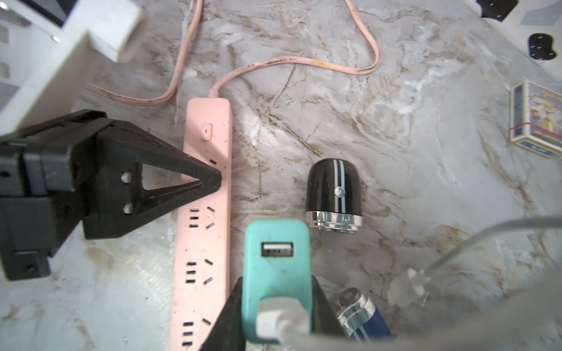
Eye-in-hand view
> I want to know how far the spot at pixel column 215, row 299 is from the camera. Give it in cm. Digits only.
16.5
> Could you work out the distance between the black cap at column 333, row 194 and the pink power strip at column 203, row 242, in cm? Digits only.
12.6
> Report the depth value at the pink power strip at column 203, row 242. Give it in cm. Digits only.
17.3
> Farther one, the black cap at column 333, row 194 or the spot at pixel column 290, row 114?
spot at pixel column 290, row 114
